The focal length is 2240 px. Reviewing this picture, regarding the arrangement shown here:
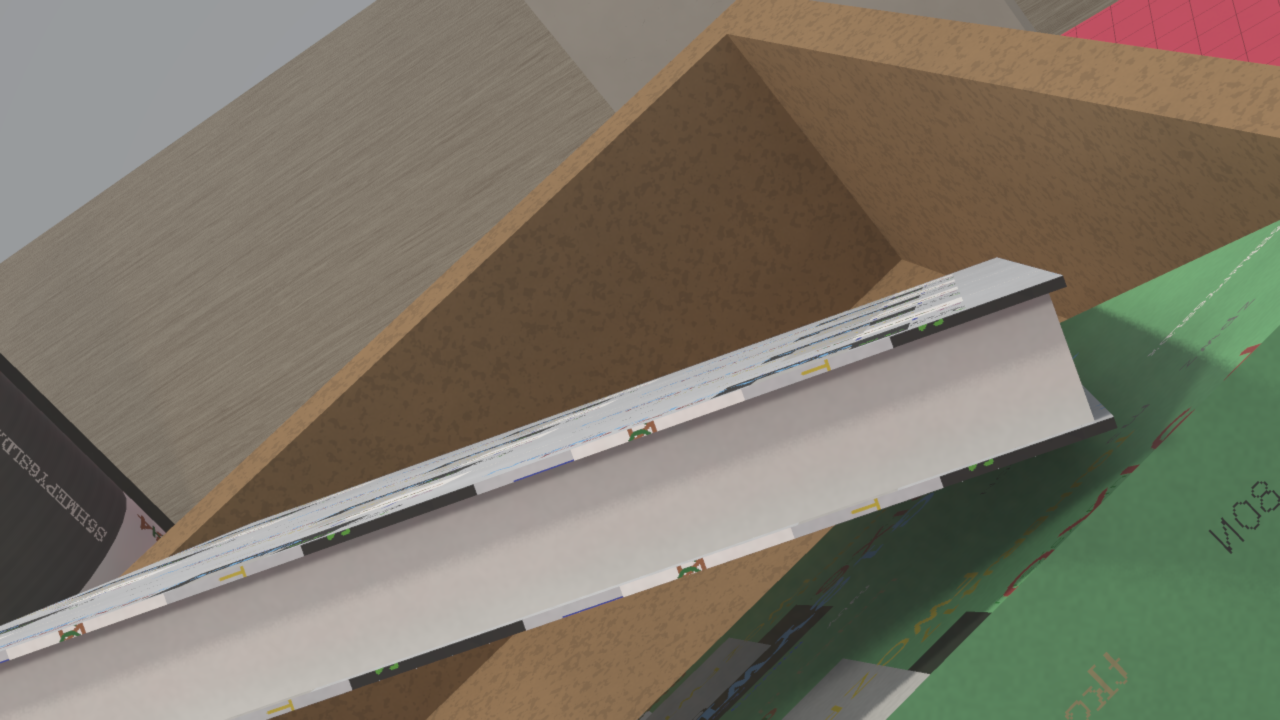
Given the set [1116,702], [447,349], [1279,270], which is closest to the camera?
[1116,702]

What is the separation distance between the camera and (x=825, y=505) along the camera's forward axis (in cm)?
19.0

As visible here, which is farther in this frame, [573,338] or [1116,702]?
[573,338]

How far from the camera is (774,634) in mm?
299

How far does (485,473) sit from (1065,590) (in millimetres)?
55

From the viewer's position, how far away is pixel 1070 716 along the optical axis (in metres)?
0.189

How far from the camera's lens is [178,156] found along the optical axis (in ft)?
17.490

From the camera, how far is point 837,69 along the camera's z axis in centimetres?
46.6

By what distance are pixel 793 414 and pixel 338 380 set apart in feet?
1.066

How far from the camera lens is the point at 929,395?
18.9cm

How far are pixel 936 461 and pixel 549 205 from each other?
0.322 meters

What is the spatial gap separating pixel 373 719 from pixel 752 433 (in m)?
0.341

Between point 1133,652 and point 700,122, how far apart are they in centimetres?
33.5

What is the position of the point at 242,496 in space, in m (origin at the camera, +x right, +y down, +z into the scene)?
(-0.088, 0.030, 0.494)

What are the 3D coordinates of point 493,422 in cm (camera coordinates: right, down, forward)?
(-3.3, 1.4, 51.1)

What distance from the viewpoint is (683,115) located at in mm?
512

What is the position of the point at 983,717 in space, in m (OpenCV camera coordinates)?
(0.029, 0.030, 0.188)

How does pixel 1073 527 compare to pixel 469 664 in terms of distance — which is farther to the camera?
pixel 469 664

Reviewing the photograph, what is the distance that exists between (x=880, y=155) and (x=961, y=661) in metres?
0.309

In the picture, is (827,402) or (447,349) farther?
(447,349)

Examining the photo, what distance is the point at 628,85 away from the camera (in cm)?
187.9

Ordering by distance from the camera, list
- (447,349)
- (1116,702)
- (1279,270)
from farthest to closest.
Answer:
(447,349) > (1279,270) > (1116,702)

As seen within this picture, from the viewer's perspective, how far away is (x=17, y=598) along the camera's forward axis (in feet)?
1.679
